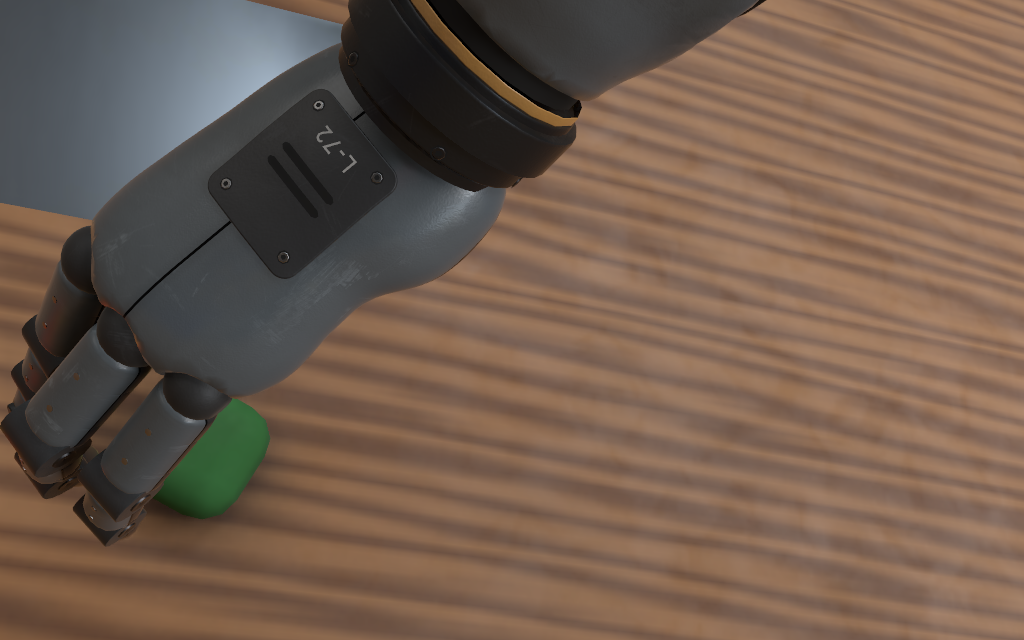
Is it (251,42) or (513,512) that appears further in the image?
(251,42)

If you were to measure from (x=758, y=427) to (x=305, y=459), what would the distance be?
0.24 metres

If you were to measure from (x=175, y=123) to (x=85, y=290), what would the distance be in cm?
25.9

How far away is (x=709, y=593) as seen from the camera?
485 mm

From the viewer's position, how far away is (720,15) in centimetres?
20.7

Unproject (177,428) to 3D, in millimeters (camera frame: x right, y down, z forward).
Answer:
(-88, 29, 255)

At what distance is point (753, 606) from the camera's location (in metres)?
0.49

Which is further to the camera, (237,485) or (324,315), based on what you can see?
(237,485)

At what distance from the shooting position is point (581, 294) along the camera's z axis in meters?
0.53

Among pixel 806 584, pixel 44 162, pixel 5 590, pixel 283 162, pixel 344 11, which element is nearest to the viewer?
pixel 283 162

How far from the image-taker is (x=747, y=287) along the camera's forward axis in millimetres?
561

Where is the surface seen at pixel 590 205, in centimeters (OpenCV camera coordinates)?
(4.5, -6.5, 55.0)

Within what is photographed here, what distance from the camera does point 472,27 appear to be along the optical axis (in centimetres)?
21.6

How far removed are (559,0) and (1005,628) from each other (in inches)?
18.77

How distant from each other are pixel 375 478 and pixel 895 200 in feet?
1.26

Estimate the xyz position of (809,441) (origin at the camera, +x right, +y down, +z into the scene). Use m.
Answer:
(0.165, 0.067, 0.535)

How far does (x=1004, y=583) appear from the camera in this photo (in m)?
0.54

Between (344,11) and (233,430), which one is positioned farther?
(344,11)

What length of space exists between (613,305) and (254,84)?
8.95 inches

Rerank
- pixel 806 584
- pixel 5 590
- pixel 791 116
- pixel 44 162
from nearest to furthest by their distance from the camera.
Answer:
pixel 5 590 < pixel 44 162 < pixel 806 584 < pixel 791 116

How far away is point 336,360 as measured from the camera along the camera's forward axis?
473 mm

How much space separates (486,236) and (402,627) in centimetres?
20.7

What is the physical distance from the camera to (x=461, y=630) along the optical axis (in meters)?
0.44
